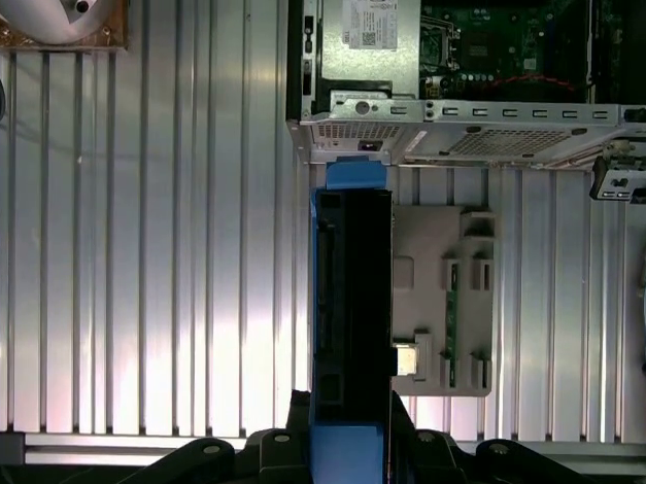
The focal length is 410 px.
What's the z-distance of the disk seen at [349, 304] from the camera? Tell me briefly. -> Measured from the camera, the disk seen at [349, 304] is 0.124m away.
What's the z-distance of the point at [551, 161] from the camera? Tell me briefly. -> Measured from the camera, the point at [551, 161] is 0.414m away.
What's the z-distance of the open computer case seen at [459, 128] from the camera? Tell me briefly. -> Measured from the camera, the open computer case seen at [459, 128] is 0.313m away.
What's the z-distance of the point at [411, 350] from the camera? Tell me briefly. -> Measured from the camera, the point at [411, 350] is 0.451m away.
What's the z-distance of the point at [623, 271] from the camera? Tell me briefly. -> Measured from the camera, the point at [623, 271] is 0.467m away.
